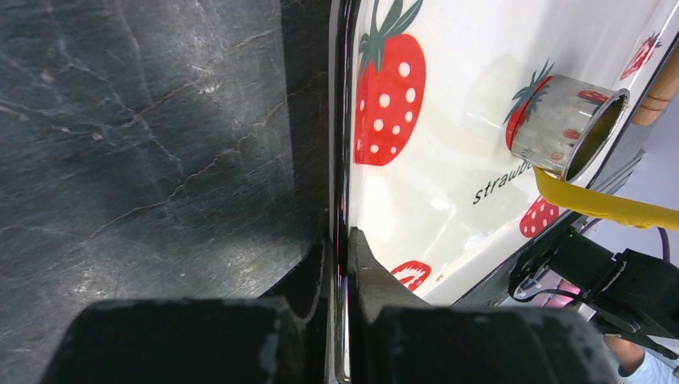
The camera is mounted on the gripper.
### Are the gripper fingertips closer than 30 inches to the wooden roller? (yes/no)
yes

